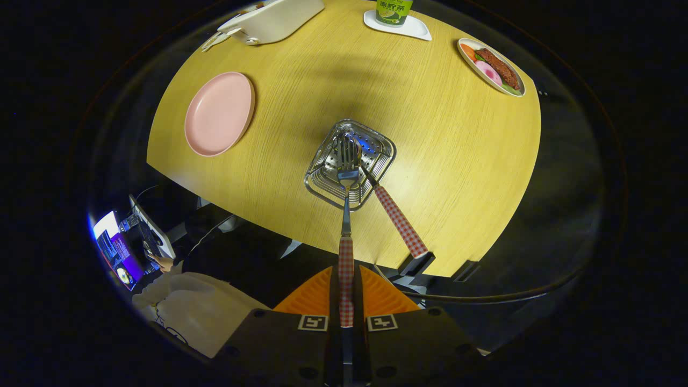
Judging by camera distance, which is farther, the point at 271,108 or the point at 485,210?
the point at 485,210

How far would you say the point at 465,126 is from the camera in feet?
0.758

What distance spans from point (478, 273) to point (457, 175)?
363mm

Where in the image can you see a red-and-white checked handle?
(400, 222)

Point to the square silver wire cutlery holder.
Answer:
[331,177]

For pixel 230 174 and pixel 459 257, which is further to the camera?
pixel 459 257

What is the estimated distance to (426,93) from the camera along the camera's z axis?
0.719 ft

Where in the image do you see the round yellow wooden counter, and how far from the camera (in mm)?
(457, 161), 257 mm

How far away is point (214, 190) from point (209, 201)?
0.043 meters

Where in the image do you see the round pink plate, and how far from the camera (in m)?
(220,114), 0.238 m

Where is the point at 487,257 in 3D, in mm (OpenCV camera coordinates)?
(374, 174, 340)

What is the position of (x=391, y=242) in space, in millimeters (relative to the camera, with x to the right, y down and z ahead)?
(79, 90, 315)

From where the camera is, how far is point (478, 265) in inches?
12.94

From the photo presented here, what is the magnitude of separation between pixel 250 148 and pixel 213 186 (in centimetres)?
14.3

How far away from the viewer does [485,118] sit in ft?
0.709

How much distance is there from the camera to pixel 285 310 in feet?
0.244

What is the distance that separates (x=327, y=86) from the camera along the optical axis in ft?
0.755

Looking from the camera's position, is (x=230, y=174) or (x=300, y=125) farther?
(x=230, y=174)

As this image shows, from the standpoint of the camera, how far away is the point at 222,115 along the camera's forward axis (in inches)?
9.44

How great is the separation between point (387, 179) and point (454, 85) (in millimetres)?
248

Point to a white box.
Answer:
(272,22)

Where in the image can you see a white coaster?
(415, 29)

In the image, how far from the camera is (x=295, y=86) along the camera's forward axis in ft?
0.755
